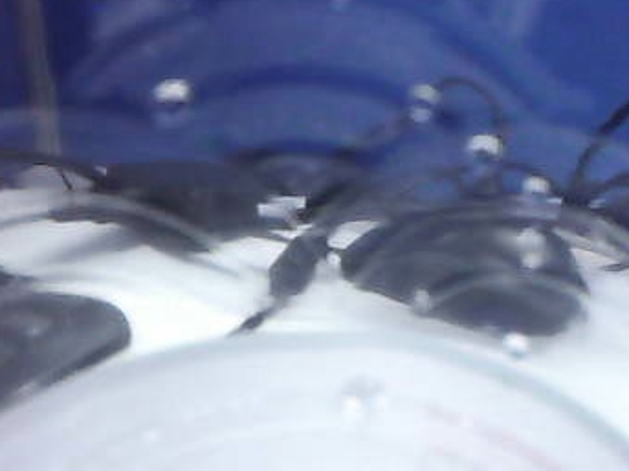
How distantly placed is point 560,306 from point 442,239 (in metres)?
0.054

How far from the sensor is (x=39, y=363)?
280 mm

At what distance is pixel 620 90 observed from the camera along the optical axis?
1.698ft

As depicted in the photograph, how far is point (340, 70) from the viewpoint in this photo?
1.902ft

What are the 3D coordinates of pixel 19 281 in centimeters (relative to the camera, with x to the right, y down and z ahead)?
(-10.6, 1.7, 31.5)

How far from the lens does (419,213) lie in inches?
13.51

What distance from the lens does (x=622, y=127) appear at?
52.3 centimetres

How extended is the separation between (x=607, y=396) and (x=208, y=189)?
0.667 ft

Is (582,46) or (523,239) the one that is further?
(582,46)

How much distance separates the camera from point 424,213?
0.342 meters

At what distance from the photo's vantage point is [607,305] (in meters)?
0.343

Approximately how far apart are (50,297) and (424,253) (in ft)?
0.464

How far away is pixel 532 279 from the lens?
0.321m

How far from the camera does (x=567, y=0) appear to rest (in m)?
0.510

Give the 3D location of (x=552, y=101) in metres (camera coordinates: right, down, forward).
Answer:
(0.155, -0.087, 0.534)

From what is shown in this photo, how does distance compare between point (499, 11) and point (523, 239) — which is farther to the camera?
point (499, 11)

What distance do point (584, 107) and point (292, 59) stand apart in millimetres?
201

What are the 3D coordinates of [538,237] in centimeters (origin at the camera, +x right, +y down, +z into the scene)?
(8.9, 0.1, 32.6)

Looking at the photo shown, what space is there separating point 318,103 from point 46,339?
34.3 cm

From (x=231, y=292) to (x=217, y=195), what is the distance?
0.209ft
